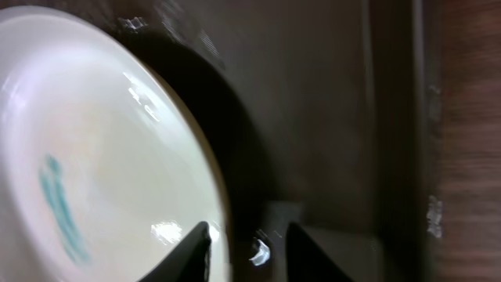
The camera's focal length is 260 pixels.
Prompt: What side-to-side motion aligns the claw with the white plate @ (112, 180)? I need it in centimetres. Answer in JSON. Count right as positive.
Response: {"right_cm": -7.3}

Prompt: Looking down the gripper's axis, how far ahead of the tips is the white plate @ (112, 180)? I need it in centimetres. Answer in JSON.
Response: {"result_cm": 4.2}

